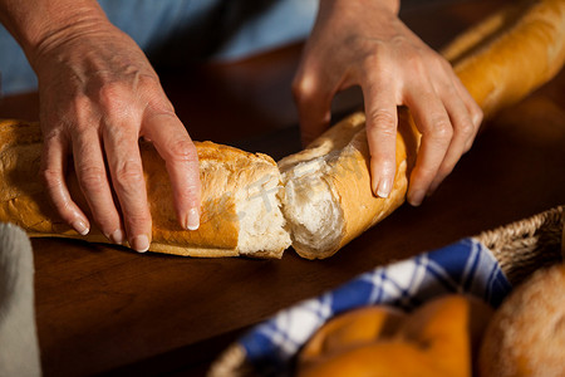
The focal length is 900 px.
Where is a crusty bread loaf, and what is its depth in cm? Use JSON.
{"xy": [340, 186], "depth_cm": 72.9}
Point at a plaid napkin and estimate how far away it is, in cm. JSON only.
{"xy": [379, 289], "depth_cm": 53.7}
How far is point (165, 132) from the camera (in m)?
0.69
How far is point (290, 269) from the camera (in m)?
0.74
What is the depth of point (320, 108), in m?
0.89
